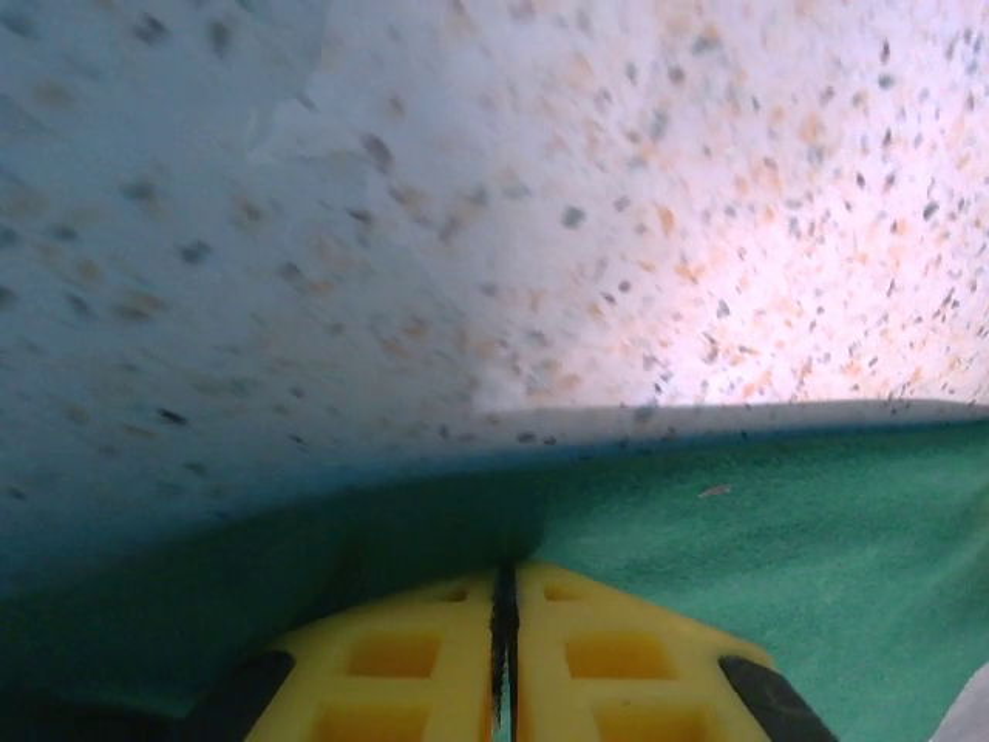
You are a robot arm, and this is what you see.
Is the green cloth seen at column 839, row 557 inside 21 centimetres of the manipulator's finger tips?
yes
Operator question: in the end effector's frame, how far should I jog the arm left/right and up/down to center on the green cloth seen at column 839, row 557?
8.2 centimetres to the right / 3.3 centimetres down
